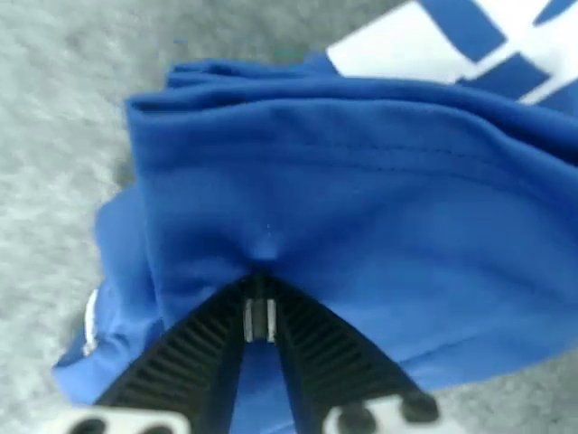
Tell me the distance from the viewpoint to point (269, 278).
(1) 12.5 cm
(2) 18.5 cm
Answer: (1) 12.5 cm
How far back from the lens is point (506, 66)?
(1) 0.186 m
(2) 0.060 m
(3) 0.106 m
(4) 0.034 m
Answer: (3) 0.106 m
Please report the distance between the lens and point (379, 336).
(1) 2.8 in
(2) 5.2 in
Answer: (2) 5.2 in
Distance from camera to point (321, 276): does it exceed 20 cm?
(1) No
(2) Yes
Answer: (1) No
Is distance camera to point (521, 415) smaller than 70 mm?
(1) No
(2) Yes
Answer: (1) No
